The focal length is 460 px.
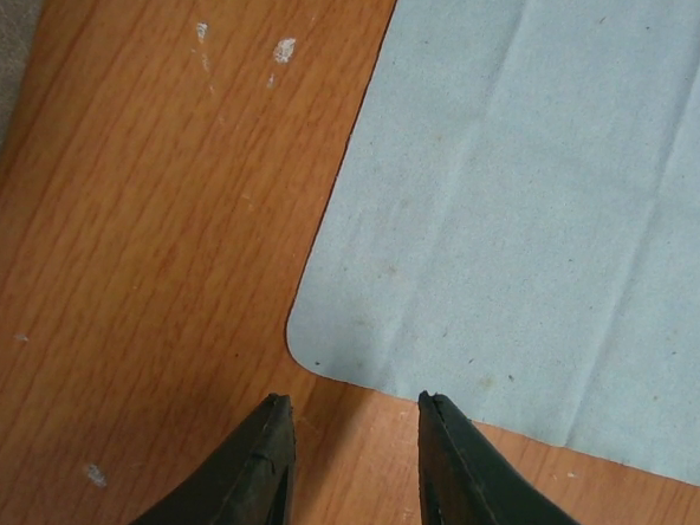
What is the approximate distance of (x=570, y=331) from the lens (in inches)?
4.82

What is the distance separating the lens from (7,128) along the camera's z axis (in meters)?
0.092

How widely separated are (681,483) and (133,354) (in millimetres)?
154

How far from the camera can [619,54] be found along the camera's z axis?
4.71 inches

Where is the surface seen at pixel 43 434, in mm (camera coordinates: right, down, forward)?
(-66, 37, 99)

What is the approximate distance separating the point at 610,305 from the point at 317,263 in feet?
0.265

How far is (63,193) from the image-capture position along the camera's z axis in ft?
0.314

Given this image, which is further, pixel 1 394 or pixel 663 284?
pixel 663 284

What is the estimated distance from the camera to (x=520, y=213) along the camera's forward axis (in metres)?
0.117

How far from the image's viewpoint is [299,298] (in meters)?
0.107

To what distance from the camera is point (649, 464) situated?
0.131 m

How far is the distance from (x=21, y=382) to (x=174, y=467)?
0.122 ft

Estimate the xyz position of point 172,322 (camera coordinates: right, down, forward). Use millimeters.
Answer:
(-39, 13, 102)

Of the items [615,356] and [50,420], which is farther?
[615,356]

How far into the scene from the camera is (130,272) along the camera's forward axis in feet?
0.327

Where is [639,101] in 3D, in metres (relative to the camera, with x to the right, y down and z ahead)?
(0.077, -0.043, 0.122)

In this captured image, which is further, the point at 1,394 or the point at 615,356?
the point at 615,356

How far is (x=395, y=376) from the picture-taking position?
0.114 meters

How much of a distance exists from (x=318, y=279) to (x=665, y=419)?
0.354 feet

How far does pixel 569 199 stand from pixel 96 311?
0.117 metres
